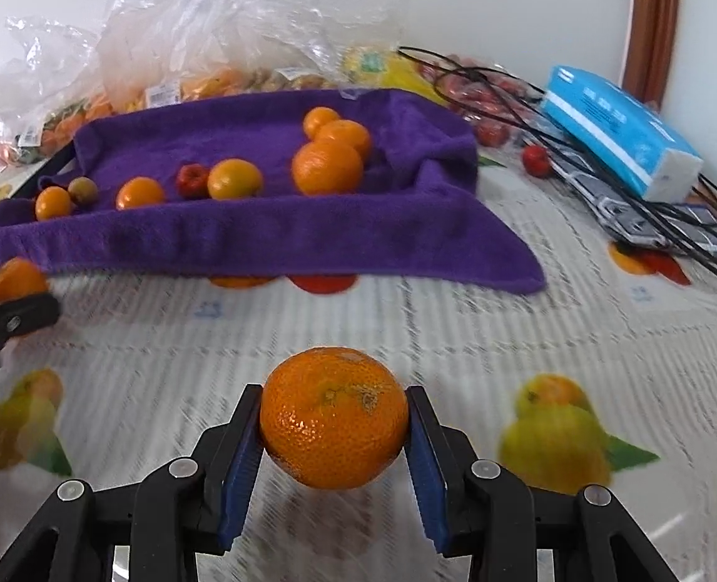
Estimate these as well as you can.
the blue tissue pack vs the spot at pixel column 99, row 470 farther: blue tissue pack
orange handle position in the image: can't see any orange handle
